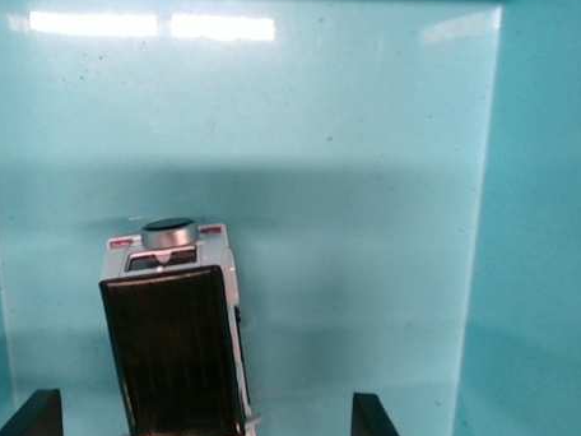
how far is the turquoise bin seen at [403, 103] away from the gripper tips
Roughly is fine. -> 15 centimeters
